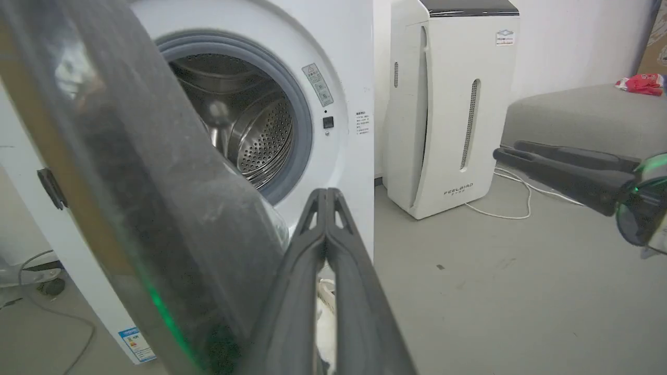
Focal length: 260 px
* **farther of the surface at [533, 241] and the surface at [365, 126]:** surface at [533, 241]
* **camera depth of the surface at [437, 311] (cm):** 64.6
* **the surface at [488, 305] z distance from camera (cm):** 64.5
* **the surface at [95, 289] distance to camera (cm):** 45.0
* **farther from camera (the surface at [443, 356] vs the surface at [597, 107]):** surface at [597, 107]
